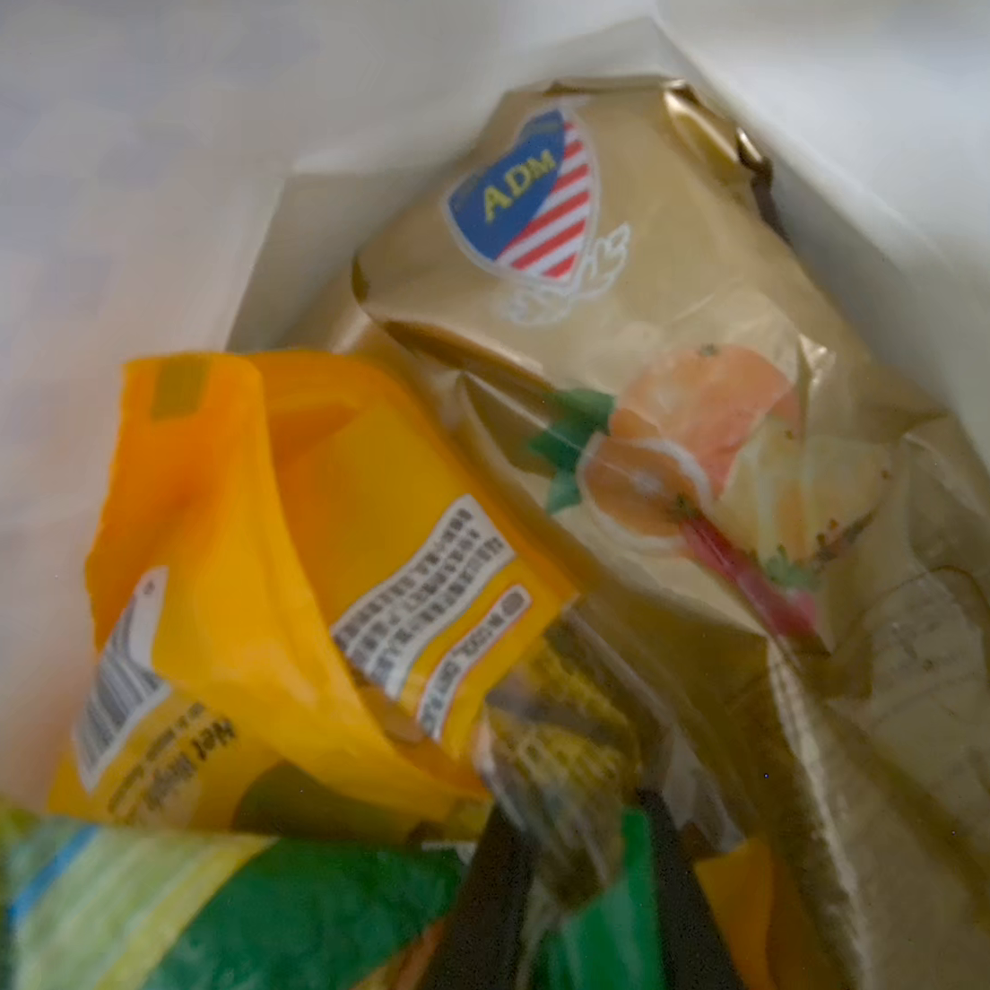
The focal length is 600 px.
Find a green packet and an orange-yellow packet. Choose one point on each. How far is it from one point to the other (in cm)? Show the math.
Green packet: pixel (74, 899), depth: about 6.8 cm
Orange-yellow packet: pixel (355, 586), depth: about 8.5 cm
Offset in the image plane: about 4.0 cm
Depth offset = 8.5 - 6.8 = 1.7 cm
Total distance = sqrt(offset in the image plane^2 + depth offset^2) = sqrt(4.0^2 + 1.7^2) = 4.3 cm
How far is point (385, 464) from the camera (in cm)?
9.4
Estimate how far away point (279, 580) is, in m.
0.082
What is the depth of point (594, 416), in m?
0.109
